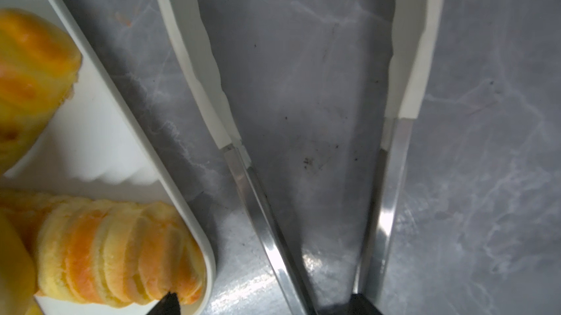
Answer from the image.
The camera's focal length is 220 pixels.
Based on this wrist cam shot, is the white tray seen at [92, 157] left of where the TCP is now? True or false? True
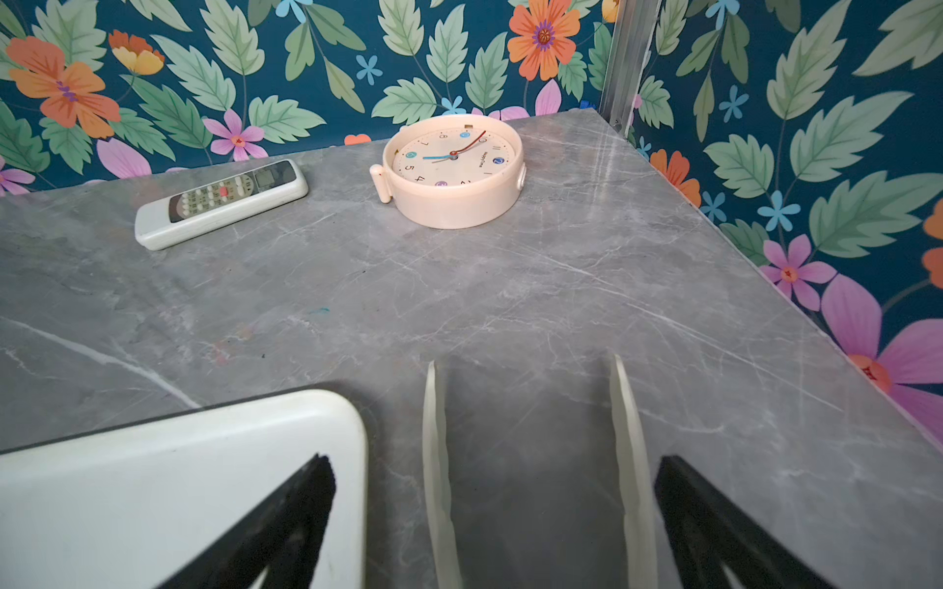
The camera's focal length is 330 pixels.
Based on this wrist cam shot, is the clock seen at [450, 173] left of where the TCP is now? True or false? True
